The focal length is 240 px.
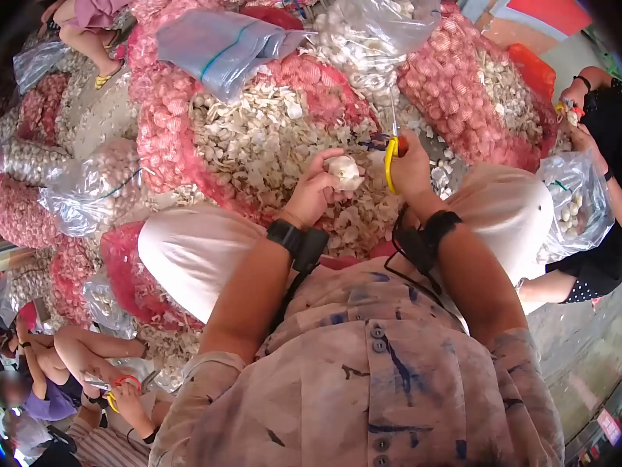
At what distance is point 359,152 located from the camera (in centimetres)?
61.2

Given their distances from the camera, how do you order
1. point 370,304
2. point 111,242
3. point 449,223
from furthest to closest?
point 111,242
point 449,223
point 370,304

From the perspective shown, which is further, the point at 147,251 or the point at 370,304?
the point at 147,251

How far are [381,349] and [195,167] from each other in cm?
62.0

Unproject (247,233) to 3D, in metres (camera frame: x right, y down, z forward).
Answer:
(-0.119, -0.001, 0.438)

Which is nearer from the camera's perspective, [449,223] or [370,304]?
[370,304]

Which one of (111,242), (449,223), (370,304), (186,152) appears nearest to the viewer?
(370,304)

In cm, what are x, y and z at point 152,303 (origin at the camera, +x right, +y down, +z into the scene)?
(-62.3, 26.5, 76.1)

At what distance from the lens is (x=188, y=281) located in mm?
340

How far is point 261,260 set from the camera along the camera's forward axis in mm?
347

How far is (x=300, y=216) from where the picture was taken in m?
0.38

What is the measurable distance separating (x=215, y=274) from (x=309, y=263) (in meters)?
0.15

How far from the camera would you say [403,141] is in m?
0.39

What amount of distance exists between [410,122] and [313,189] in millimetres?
556

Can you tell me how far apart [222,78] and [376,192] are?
19.09 inches

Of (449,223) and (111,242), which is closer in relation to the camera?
(449,223)

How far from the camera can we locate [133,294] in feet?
2.62

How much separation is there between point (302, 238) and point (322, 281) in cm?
7.4

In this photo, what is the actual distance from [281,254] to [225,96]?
396 mm

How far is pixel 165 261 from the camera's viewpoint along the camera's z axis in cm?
33.6

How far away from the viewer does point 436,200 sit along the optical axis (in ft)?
1.08

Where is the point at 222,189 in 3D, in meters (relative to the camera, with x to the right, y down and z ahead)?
(-0.261, -0.133, 0.667)

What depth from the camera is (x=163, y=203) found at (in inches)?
31.65
